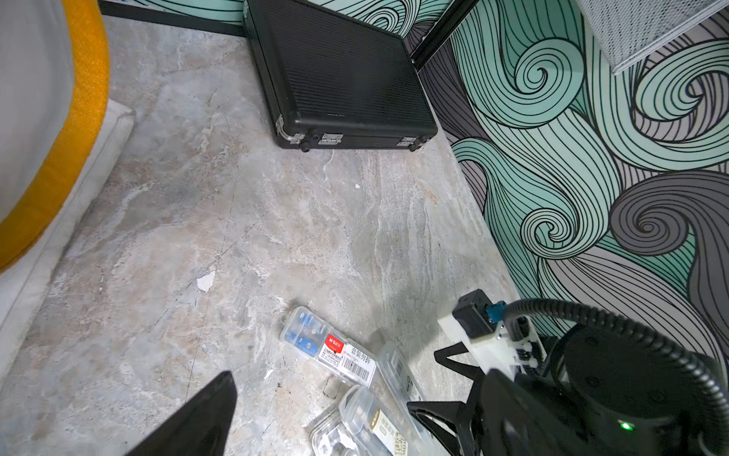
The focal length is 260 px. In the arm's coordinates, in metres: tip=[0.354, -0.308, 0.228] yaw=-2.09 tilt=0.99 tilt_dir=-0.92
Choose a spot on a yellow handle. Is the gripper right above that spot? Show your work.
Yellow handle: pixel (78, 119)
Where the gripper would land: (252, 360)
Gap right in the picture ≈ -0.151 m
Gap up in the picture ≈ 0.141 m
Picture right, in the arm's axes = (cos(yaw), sin(yaw)) = (cos(-2.09), sin(-2.09)) = (-0.496, -0.868)
Picture up, in the arm's axes = (-sin(yaw), cos(yaw)) = (0.868, -0.496)
Move = gap right · picture right + gap up · picture up = -0.151 · (-0.496, -0.868) + 0.141 · (0.868, -0.496) = (0.197, 0.061) m
New position = tip + move = (0.354, -0.308) + (0.197, 0.061) = (0.551, -0.247) m
Distance to move = √(0.197² + 0.061²) = 0.206 m
Lined up (within 0.02 m)? 0.206 ≥ 0.02, so no
